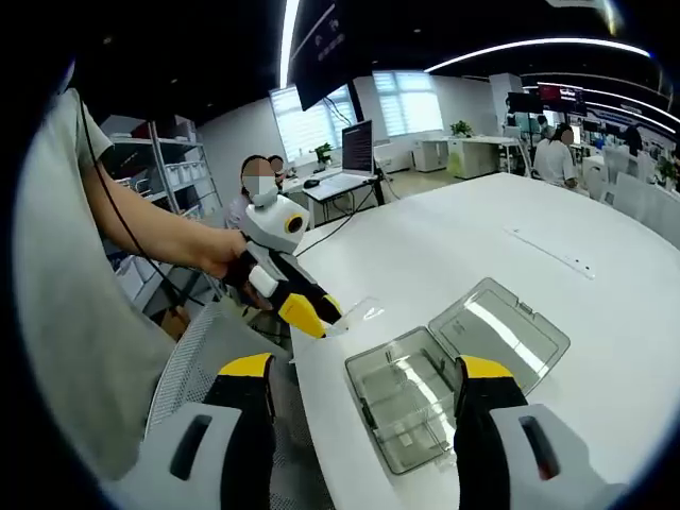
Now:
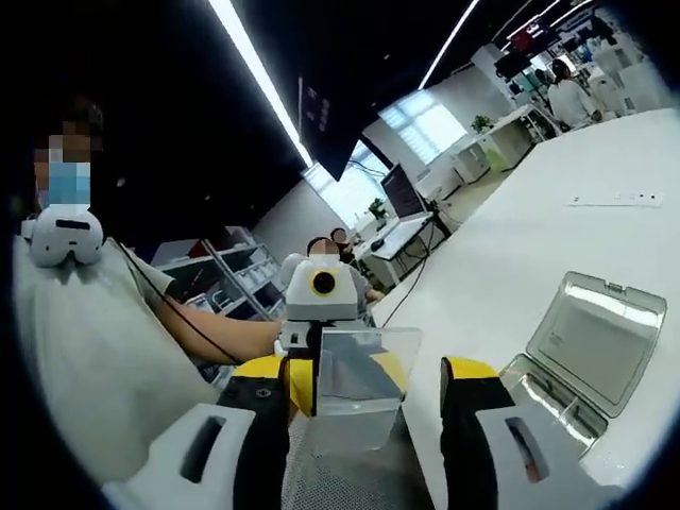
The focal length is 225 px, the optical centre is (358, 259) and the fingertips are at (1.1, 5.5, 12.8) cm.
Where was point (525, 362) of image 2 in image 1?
[424, 337]
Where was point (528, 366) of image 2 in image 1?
[426, 341]
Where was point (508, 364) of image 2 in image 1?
[407, 333]
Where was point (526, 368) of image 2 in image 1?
[423, 342]
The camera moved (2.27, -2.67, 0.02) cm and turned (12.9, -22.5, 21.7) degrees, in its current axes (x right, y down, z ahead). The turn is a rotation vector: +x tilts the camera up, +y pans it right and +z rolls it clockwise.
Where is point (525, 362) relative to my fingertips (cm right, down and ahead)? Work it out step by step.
Match in image 1: (424, 337)
Lens distortion: too large to triangulate
Estimated depth ~ 19.6 cm
Right of the camera ~ 20.5 cm
Down from the camera ~ 12.7 cm
From the fingertips = (right, down, depth) - fingertips = (20.5, 12.7, 19.6) - (1.1, 5.5, 12.8) = (19.4, 7.2, 6.8) cm
Between the fingers? no
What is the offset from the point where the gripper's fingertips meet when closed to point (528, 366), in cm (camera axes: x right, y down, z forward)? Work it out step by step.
Match in image 1: (426, 341)
Lens distortion: too large to triangulate
Estimated depth ~ 19.4 cm
Right of the camera ~ 21.1 cm
Down from the camera ~ 13.2 cm
From the fingertips = (right, down, depth) - fingertips = (21.1, 13.2, 19.4) - (1.1, 5.5, 12.8) = (20.0, 7.7, 6.6) cm
Between the fingers? no
